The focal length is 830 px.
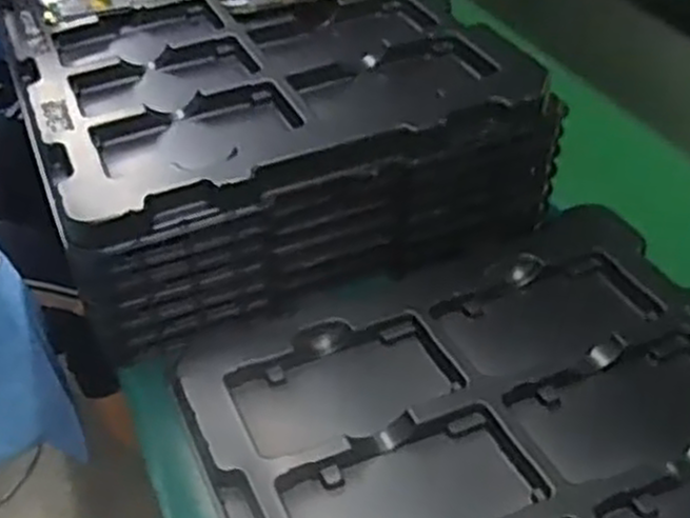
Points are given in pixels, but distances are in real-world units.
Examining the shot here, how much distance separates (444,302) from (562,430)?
0.371 feet

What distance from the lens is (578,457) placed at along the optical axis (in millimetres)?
475

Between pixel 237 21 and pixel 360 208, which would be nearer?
pixel 360 208

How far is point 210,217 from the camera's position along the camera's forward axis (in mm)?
509

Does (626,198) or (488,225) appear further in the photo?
(626,198)

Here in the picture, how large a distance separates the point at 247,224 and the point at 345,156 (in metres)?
0.074

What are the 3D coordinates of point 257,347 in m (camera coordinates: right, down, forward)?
(-0.056, 0.057, 0.522)

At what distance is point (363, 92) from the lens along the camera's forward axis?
23.37 inches

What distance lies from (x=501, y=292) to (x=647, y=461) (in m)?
0.153

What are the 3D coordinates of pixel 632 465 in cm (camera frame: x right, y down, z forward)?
(15.6, 11.4, 46.5)

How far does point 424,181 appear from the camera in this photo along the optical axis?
1.846 feet

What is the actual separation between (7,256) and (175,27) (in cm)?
39.8

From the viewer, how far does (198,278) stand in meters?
0.530

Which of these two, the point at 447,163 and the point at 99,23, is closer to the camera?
the point at 447,163

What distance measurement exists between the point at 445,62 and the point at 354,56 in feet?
0.214

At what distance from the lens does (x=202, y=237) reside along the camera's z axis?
0.515m

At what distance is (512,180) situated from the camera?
593 mm

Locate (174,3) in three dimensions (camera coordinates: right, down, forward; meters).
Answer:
(-0.148, -0.219, 0.720)

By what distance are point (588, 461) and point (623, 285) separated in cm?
14.0

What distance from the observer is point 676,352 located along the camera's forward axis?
1.753 ft

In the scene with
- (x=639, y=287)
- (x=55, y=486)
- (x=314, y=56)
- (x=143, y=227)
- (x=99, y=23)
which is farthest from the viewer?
(x=55, y=486)

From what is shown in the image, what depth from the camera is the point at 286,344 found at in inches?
20.68

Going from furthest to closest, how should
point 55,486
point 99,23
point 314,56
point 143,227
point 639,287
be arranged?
point 55,486
point 99,23
point 314,56
point 639,287
point 143,227
